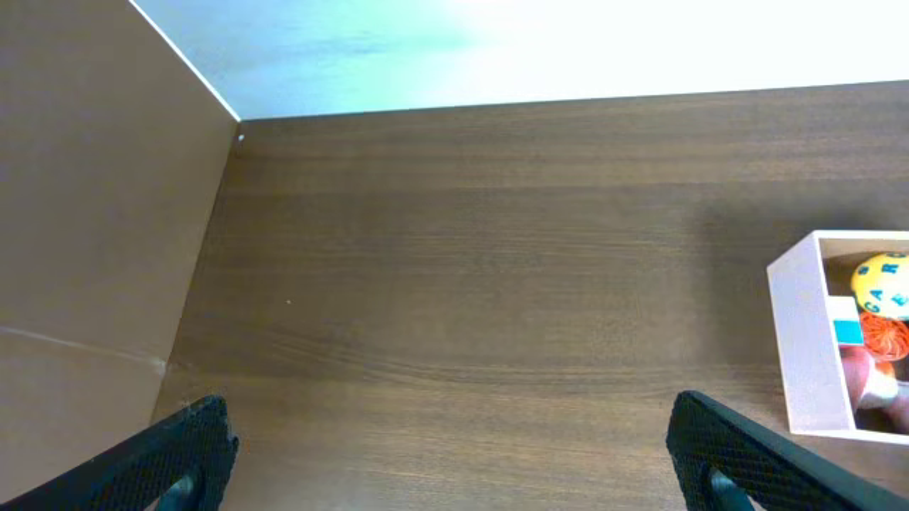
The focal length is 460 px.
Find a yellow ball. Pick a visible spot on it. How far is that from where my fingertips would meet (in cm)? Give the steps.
Where the fingertips would meet: at (450, 420), depth ~ 9.5 cm
Yellow ball: at (882, 274), depth ~ 44.7 cm
Ahead = object depth - fingertip depth = 44.7 - 9.5 = 35.2 cm
Right of the fingertips ~ 42.0 cm
Down from the fingertips ~ -1.6 cm
Straight-line distance = sqrt(ahead**2 + right**2 + down**2) = sqrt(35.2**2 + 42.0**2 + (-1.6)**2) = 54.8 cm
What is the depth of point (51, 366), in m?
0.49
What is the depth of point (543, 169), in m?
0.65
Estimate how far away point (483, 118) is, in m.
0.70
